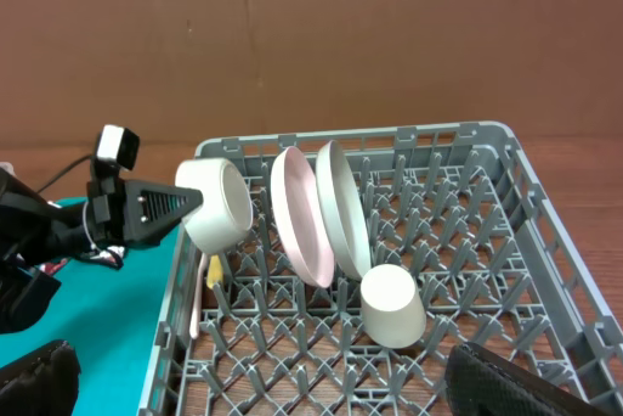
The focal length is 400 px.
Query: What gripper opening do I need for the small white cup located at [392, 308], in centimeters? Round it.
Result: 6 centimeters
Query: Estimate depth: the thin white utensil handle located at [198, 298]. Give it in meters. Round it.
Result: 0.54 meters
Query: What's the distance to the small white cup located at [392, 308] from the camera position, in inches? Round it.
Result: 16 inches
